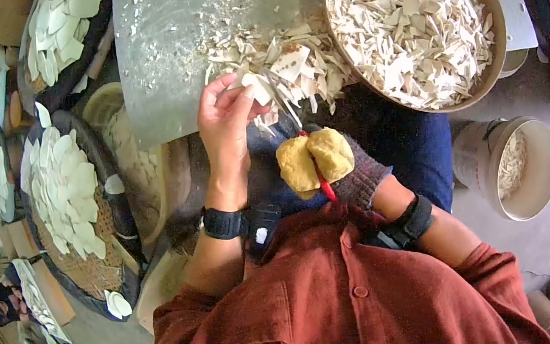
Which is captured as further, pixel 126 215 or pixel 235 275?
pixel 126 215

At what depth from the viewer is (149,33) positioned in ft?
1.259

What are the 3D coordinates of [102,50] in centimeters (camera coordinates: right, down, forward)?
(-63.6, -42.7, 73.0)

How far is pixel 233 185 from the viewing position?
30.4 cm

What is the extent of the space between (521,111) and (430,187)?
796 mm

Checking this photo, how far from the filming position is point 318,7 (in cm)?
33.3

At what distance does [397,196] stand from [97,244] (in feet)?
3.247

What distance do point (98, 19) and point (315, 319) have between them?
41.19 inches

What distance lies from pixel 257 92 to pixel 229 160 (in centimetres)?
9.2

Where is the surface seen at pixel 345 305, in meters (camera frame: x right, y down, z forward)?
(0.061, 0.119, 0.205)

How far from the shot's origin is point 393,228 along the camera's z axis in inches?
12.41

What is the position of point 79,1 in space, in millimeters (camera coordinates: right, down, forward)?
(-701, -577, 576)

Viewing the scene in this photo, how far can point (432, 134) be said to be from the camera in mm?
354

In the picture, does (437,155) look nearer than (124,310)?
Yes

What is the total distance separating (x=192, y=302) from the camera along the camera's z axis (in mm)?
279

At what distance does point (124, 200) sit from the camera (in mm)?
780

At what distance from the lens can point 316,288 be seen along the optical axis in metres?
0.220

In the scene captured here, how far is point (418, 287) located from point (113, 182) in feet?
2.849

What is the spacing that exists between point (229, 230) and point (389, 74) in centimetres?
28.5

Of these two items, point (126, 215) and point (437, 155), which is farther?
point (126, 215)

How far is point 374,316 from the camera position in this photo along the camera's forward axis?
0.606 ft
